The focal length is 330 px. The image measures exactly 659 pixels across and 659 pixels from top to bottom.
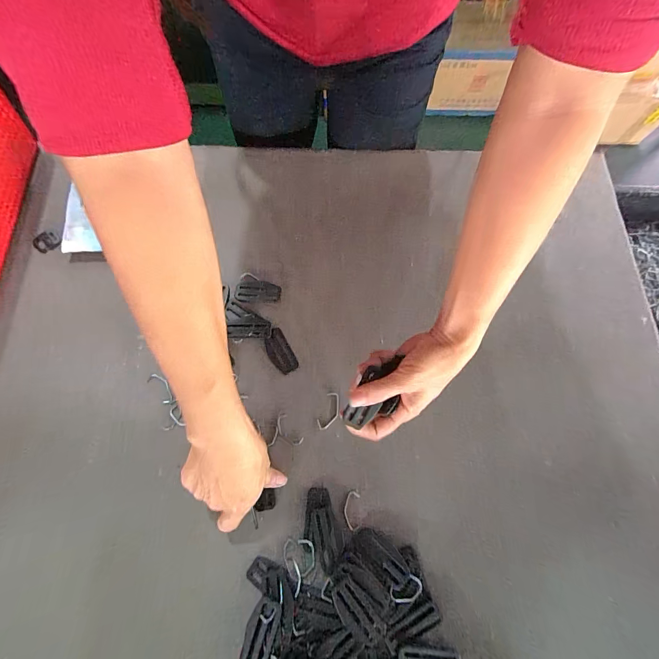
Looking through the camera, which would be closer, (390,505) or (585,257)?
(390,505)

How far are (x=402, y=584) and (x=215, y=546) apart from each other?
19.4cm

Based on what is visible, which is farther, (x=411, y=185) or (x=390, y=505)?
(x=411, y=185)

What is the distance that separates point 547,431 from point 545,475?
4.9 centimetres

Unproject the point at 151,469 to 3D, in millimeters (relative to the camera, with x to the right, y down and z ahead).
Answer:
(-197, 155, 362)

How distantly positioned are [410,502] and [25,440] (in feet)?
1.410

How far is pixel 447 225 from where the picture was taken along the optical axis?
45.7 centimetres

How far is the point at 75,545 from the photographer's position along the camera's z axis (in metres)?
0.333

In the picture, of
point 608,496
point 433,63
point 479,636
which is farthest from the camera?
point 433,63

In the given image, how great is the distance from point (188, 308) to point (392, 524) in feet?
0.977

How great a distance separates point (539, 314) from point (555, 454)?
0.169 m

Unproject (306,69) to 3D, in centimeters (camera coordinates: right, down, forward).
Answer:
(-3.1, -36.2, 45.6)

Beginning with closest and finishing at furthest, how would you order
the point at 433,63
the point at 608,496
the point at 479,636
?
the point at 479,636 < the point at 608,496 < the point at 433,63

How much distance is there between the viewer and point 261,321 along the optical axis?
40.8 centimetres

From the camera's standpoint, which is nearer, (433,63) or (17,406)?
(17,406)

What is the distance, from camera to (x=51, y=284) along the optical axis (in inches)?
16.92

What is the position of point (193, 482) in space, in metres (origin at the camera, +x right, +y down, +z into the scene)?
(-0.119, 0.134, 0.287)

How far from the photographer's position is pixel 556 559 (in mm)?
346

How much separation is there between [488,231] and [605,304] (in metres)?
0.282

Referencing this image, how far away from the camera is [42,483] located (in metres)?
0.351

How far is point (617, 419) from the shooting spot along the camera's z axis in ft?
1.275

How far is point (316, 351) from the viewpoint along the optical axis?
397 millimetres

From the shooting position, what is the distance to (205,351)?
0.246 m
